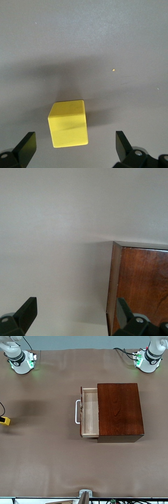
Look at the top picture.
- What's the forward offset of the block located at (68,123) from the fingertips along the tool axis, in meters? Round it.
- 0.02 meters.
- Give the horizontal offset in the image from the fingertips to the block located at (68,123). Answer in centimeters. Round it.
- Left: 1 centimeter.
